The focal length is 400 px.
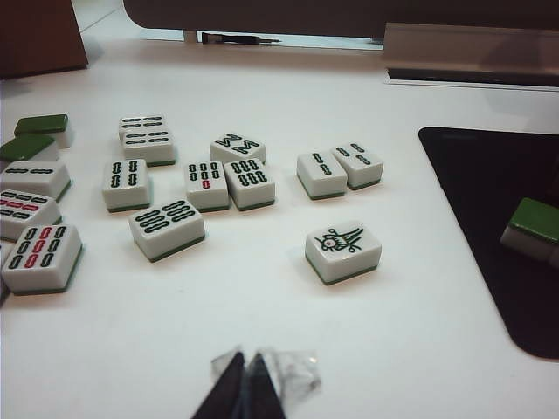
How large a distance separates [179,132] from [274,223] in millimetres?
184

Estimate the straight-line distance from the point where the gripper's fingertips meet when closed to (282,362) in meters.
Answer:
0.14

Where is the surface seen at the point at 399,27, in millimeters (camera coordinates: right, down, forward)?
(175, -285, 619)

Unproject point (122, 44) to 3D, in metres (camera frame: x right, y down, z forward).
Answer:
(-0.277, -0.281, 0.672)

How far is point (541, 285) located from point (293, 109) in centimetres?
32.5

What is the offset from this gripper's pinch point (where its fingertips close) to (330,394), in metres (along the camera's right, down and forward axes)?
(0.032, 0.059, 0.114)

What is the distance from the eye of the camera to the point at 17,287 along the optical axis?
246 millimetres

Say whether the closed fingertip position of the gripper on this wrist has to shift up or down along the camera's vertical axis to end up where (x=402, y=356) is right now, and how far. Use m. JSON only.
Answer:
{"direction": "down", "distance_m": 0.046}

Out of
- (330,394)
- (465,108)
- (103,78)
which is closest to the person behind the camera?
(330,394)

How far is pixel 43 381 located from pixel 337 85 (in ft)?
1.57

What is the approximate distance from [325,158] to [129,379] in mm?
231

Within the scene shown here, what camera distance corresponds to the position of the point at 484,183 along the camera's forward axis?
368mm

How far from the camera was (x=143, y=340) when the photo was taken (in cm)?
23.0

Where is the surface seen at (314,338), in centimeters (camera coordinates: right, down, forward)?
(1.6, 7.6, 23.5)

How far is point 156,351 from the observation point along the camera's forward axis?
225 mm

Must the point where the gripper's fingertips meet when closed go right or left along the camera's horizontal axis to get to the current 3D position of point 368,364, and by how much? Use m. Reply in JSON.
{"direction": "right", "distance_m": 0.055}

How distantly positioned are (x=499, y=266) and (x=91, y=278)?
0.28m

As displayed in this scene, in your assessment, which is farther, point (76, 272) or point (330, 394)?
point (76, 272)

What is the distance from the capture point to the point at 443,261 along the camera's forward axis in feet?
0.95

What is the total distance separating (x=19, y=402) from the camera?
7.86 inches

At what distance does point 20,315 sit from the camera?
24.1 centimetres

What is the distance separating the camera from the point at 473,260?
0.954ft

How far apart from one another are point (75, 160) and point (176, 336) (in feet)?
0.78

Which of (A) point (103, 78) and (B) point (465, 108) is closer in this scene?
(B) point (465, 108)

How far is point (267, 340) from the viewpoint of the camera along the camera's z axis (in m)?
0.23

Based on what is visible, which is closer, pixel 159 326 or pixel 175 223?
pixel 159 326

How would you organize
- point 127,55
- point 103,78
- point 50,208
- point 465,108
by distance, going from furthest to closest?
1. point 127,55
2. point 103,78
3. point 465,108
4. point 50,208
